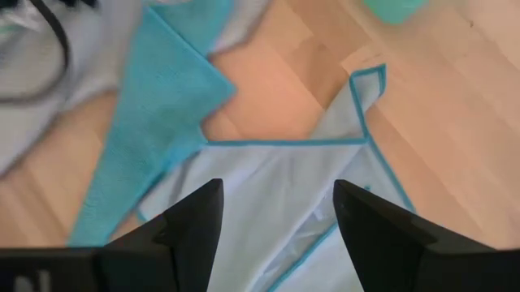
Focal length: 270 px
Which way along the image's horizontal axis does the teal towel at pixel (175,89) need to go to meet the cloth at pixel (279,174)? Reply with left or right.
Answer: Right.
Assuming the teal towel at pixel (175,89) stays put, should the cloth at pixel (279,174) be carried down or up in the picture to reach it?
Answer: Up.
